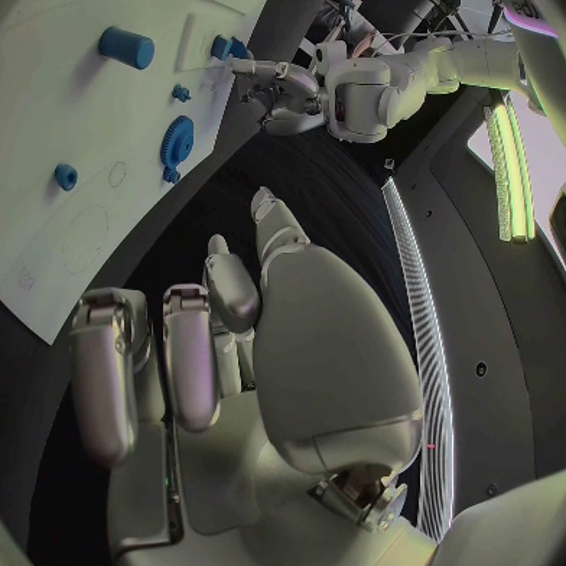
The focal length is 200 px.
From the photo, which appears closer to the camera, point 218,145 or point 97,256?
point 97,256

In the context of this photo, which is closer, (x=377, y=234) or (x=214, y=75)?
(x=214, y=75)

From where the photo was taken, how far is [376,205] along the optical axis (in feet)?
6.836

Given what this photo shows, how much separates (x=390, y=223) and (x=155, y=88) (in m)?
2.590

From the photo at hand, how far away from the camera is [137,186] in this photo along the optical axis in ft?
0.616

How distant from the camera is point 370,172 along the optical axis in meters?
2.459

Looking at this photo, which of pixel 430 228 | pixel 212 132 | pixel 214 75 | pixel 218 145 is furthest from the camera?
pixel 430 228

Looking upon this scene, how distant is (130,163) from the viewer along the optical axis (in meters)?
0.154

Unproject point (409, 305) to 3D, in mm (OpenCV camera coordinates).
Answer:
(1204, 177, 1638)

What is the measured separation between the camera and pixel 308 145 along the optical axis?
157.8cm

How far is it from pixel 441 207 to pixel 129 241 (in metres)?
2.333

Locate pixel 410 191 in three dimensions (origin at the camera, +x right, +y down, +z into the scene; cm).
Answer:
(160.7, -89.6, 203.4)

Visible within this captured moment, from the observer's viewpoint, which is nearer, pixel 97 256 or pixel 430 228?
pixel 97 256

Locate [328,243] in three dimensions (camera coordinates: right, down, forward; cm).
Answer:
(27.2, -18.9, 113.8)

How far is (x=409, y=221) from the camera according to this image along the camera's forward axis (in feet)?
6.385

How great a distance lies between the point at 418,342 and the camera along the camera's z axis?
1.408m

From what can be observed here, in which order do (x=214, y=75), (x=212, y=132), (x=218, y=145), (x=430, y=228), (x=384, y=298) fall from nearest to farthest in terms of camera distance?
1. (x=214, y=75)
2. (x=212, y=132)
3. (x=218, y=145)
4. (x=384, y=298)
5. (x=430, y=228)

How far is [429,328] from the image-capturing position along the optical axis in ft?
4.461

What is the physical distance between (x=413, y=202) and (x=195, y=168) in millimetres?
2424

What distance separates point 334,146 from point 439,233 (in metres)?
1.384

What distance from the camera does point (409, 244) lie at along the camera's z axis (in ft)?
6.124

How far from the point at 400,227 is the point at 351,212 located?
986 mm

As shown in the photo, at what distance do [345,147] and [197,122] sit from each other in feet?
8.599
